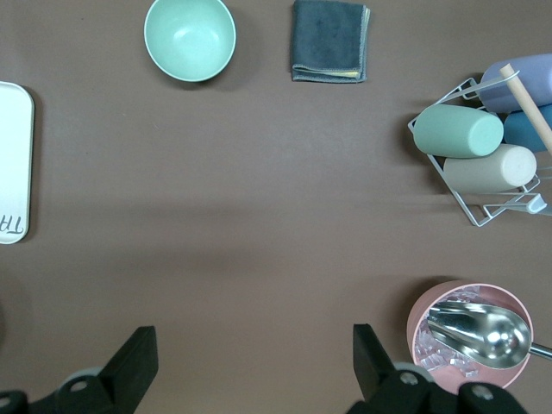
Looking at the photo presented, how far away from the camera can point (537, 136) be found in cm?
45.4

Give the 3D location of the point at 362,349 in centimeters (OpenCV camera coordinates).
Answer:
(3.3, 5.6, 13.1)

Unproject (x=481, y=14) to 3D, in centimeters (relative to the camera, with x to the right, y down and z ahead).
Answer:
(34.0, -32.5, 55.3)

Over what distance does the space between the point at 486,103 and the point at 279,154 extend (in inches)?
13.13

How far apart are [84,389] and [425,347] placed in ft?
1.940

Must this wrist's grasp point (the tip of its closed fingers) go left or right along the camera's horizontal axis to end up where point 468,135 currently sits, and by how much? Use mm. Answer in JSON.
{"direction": "right", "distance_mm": 255}

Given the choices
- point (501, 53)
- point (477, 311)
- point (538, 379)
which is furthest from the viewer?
point (538, 379)

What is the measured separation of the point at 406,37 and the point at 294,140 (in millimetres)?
253

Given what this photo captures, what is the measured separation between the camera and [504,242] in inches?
23.62

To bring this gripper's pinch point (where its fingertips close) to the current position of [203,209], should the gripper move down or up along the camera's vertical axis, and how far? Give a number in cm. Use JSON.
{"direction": "up", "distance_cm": 5.8}

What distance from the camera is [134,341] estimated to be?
13.2 centimetres

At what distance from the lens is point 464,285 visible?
20.59 inches

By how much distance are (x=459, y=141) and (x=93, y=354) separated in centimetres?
69.5

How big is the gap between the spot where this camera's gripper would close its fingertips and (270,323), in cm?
46.5

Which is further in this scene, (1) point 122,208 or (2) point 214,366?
(2) point 214,366

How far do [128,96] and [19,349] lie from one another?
0.493 m

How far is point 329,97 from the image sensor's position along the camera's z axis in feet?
1.842

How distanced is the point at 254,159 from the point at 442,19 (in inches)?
15.44

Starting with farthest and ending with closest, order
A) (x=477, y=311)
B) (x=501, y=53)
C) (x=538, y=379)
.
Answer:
(x=538, y=379) > (x=501, y=53) > (x=477, y=311)

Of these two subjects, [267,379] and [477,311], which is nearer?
[477,311]

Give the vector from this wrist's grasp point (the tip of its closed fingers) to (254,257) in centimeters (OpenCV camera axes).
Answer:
(-3.0, 2.7, 42.6)

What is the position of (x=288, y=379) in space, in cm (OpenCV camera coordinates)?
(1.9, 31.8, 61.7)

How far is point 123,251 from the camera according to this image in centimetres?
58.1

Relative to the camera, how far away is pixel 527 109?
405 mm

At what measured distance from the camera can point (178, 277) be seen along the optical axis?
59.0cm

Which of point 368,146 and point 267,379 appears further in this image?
point 267,379

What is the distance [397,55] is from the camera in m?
0.557
